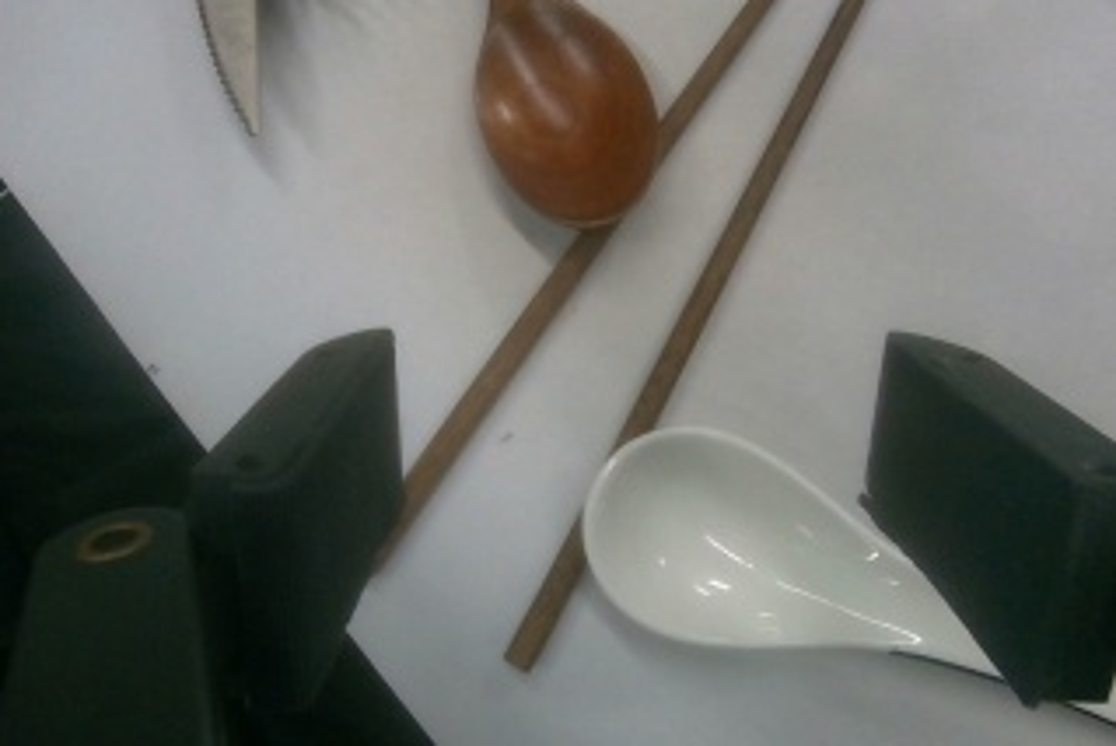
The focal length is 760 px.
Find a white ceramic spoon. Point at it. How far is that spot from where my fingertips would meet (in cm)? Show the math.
Where the fingertips would meet: at (625, 384), depth ≈ 11.2 cm
White ceramic spoon: at (753, 551), depth ≈ 15.9 cm
Ahead = object depth - fingertip depth = 15.9 - 11.2 = 4.7 cm
Right of the fingertips ≈ 3.1 cm
Down from the fingertips ≈ 3.9 cm
Straight-line distance = √(ahead² + right² + down²) = √(4.7² + 3.1² + 3.9²) = 6.8 cm
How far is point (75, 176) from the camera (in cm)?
20.5
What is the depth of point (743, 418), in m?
0.175
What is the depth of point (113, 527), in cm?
6.7
